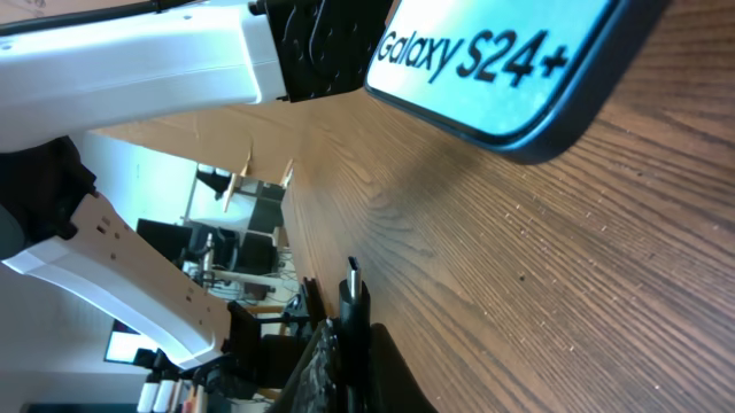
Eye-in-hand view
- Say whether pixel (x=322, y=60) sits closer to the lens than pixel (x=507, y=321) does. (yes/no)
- yes
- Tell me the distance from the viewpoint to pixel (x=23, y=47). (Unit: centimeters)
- 19.1 cm
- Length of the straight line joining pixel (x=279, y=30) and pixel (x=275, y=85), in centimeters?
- 3.0 cm
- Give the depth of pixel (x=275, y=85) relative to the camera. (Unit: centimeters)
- 21.7 cm
